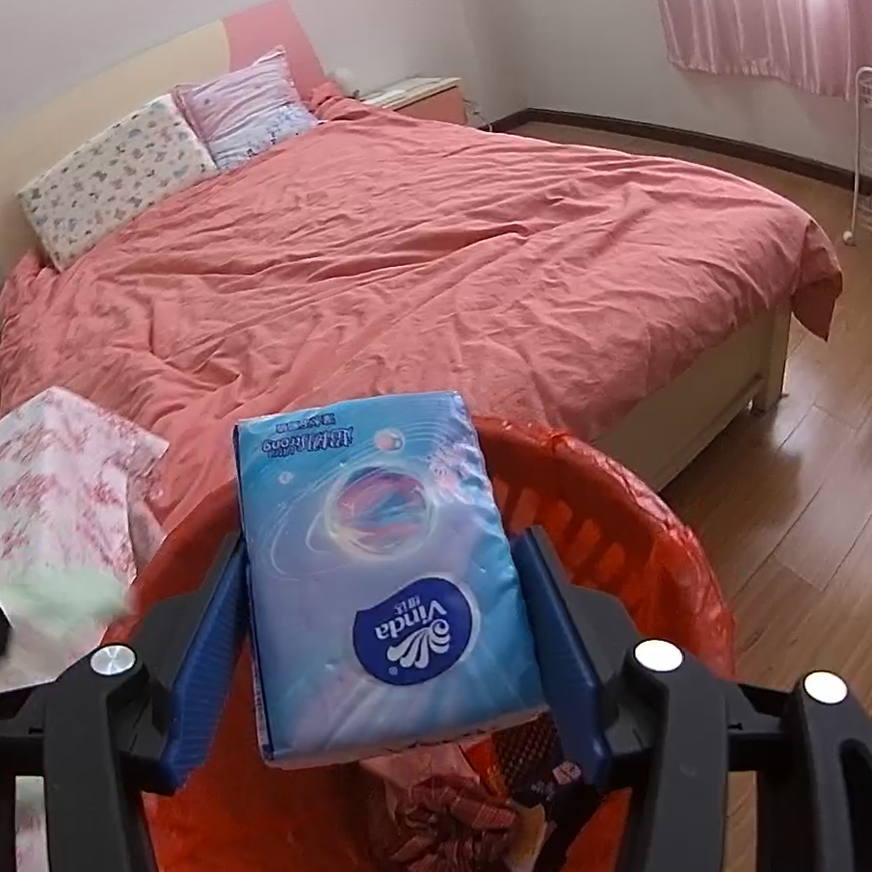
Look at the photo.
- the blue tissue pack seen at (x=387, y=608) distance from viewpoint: 3.9 inches
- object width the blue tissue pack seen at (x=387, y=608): 1.9 inches
